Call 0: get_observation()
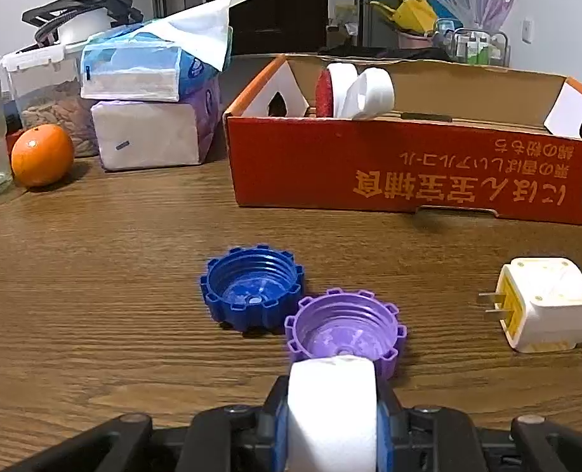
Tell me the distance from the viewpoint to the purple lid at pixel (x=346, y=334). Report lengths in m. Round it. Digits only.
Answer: 0.23
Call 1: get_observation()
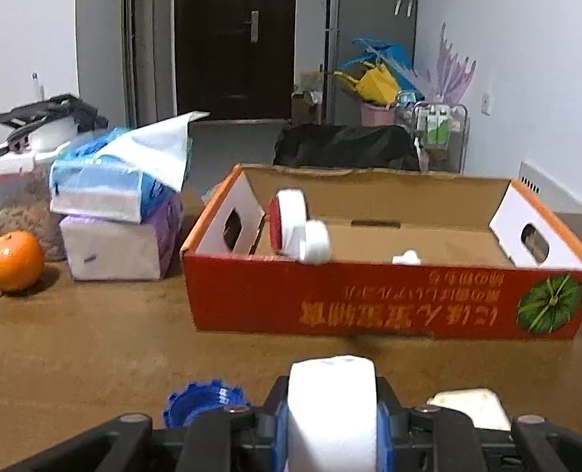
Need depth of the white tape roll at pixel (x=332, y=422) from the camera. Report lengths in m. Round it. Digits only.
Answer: 0.11
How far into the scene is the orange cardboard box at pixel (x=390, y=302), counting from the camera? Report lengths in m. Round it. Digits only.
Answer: 0.35
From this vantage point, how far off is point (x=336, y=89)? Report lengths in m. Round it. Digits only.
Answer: 2.98
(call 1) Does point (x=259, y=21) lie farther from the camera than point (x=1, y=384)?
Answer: Yes
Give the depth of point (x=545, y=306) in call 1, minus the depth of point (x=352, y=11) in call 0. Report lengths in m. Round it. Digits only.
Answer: -3.76
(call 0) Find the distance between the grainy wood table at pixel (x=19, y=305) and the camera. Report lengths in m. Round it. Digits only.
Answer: 0.27
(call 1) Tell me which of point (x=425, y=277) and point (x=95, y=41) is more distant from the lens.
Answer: point (x=95, y=41)
